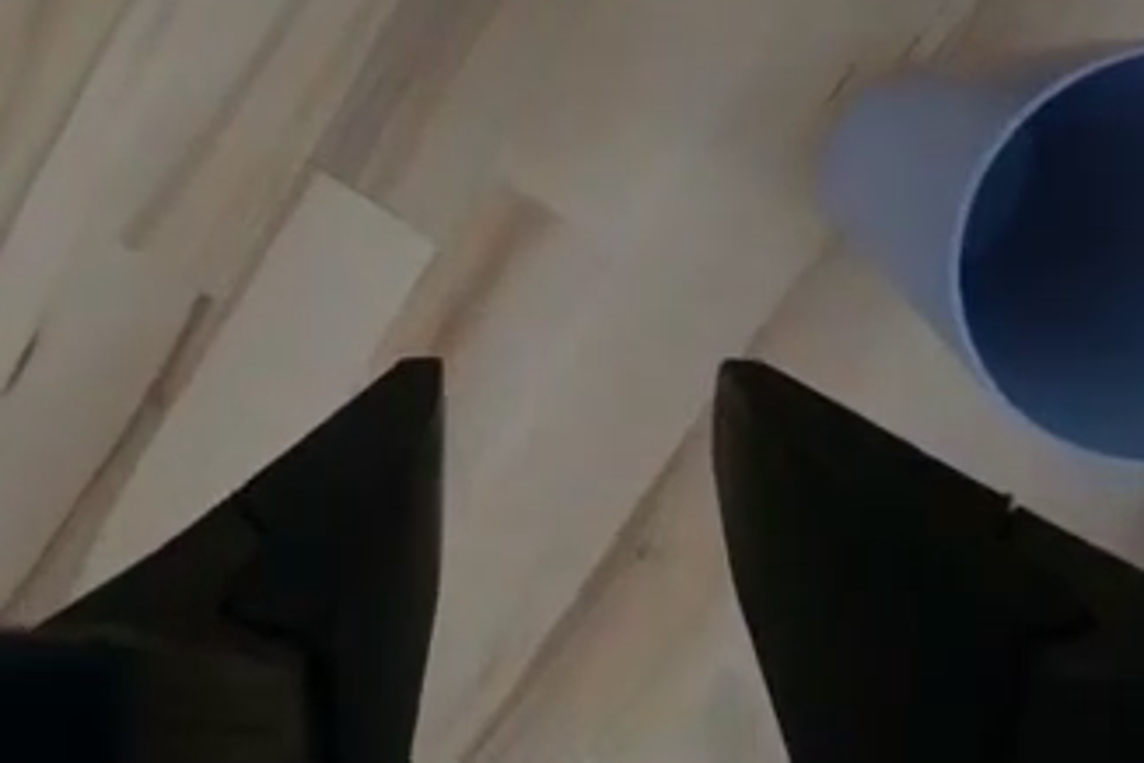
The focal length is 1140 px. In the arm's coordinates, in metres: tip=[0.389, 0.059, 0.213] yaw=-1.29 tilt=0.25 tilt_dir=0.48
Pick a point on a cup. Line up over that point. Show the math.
Cup: pixel (1121, 208)
Going straight down, the gripper lands at: (556, 210)
Error right in the image ≈ 0.137 m
Error up in the image ≈ 0.005 m
Image right, in the arm's axes = (cos(yaw), sin(yaw)) = (cos(-1.29), sin(-1.29)) = (0.277, -0.961)
Image up, in the arm's axes = (-sin(yaw), cos(yaw)) = (0.961, 0.277)
Move = error right * image right + error up * image up = 0.137 * (0.277, -0.961) + 0.005 * (0.961, 0.277) = (0.043, -0.130) m
Goal = tip + move = (0.389, 0.059) + (0.043, -0.130) = (0.432, -0.071) m
Distance to move = sqrt(0.043^2 + (-0.130)^2) = 0.137 m
Lined up before the move (within 0.02 m)? 0.137 >= 0.02, so no
